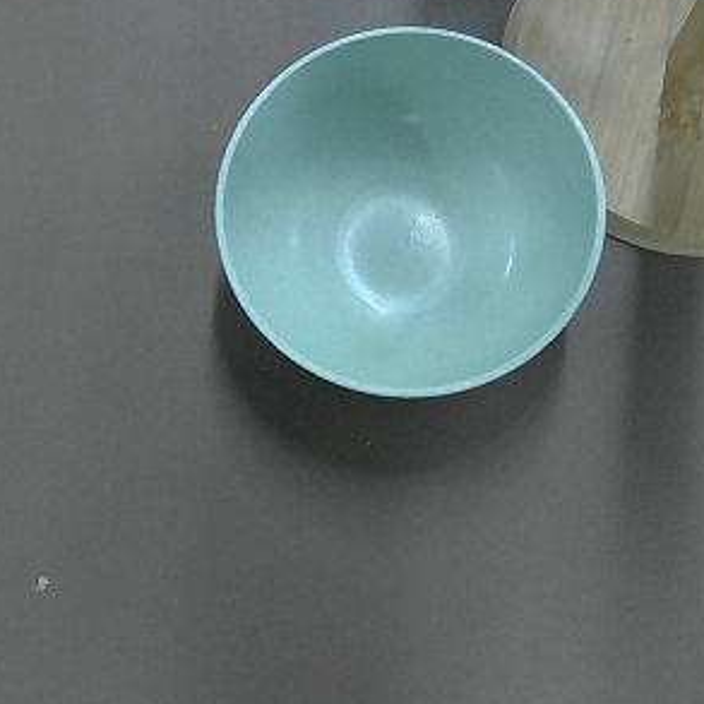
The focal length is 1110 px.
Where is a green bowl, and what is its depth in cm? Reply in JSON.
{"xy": [409, 193], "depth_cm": 43.6}
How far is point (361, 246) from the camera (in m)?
0.433
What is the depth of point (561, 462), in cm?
41.6
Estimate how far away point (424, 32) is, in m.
0.401
